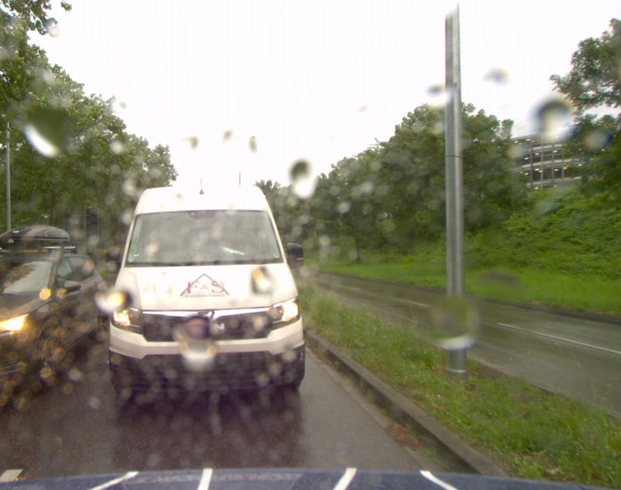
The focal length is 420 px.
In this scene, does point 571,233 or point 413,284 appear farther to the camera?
point 571,233

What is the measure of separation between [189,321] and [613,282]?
20.0m

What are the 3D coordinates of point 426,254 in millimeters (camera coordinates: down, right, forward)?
(807, 8288, 36516)

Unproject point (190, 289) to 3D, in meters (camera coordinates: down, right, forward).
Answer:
(0.45, -1.24, 4.08)

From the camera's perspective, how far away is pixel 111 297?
3.95 m

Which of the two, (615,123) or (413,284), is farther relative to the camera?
(413,284)

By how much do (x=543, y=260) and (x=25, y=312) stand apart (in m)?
24.8

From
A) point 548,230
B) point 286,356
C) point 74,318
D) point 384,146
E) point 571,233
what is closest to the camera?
point 286,356

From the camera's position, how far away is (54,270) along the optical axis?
5.25m

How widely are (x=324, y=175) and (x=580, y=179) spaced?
89.3 feet

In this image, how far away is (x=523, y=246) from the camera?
3094cm

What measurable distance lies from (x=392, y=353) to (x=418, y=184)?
2029cm

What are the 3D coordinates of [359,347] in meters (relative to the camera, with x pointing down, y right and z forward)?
(1.43, 0.58, 6.19)

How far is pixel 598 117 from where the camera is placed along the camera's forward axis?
568 inches

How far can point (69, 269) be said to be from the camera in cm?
600

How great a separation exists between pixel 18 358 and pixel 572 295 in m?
17.0

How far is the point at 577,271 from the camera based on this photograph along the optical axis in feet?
71.5

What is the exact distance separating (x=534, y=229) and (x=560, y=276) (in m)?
10.9

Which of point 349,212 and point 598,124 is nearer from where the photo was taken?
point 598,124

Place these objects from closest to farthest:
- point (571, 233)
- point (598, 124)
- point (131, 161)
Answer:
point (598, 124)
point (131, 161)
point (571, 233)

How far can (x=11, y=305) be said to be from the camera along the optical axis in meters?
4.44

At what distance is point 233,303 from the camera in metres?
3.94

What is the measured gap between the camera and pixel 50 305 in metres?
4.68
